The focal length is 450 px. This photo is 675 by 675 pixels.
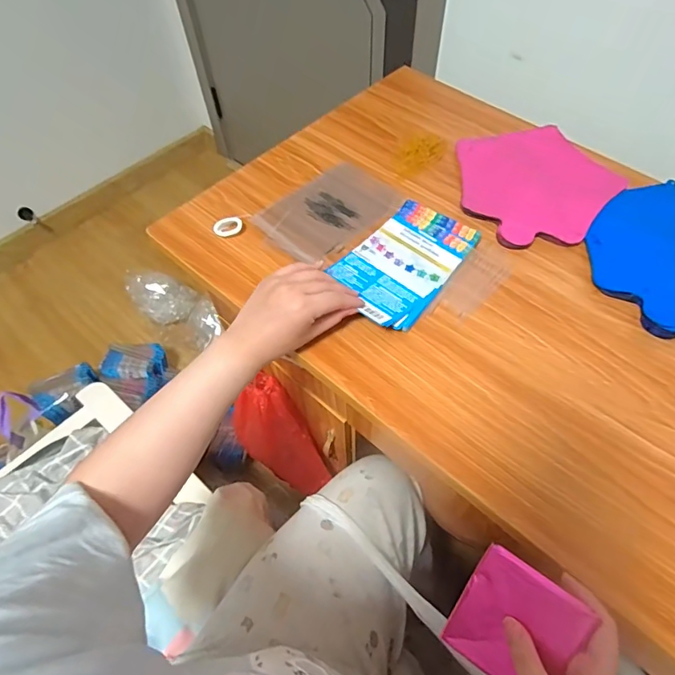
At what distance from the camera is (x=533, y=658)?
33.2 centimetres

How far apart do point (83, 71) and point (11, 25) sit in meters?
0.24

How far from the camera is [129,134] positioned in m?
1.93

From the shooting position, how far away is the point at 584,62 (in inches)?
44.15

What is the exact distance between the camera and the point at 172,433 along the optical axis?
44.3 centimetres

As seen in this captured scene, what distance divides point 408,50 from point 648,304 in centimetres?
86.0

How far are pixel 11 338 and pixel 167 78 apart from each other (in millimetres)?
1163

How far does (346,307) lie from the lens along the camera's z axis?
0.49 metres

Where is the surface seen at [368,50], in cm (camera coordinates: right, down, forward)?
(8.0, -70.4, 114.6)

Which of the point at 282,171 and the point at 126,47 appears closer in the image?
the point at 282,171

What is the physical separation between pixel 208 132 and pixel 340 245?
5.756 ft

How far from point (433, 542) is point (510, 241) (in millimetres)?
520

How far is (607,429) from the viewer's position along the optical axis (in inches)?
17.42

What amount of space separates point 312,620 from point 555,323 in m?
0.46

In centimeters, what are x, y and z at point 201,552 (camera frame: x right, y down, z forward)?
(-20.2, 32.1, 67.2)

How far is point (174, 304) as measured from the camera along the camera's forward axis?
1.44 m

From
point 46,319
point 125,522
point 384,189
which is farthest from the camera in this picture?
point 46,319

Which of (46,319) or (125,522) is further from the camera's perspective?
(46,319)

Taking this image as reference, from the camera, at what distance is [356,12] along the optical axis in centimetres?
110.7

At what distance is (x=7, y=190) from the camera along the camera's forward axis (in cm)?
163.8

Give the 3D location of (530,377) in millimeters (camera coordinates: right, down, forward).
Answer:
(212, 44, 483)

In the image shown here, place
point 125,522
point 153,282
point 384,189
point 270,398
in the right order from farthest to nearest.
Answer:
point 153,282 > point 270,398 > point 384,189 > point 125,522

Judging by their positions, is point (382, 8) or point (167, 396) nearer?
point (167, 396)
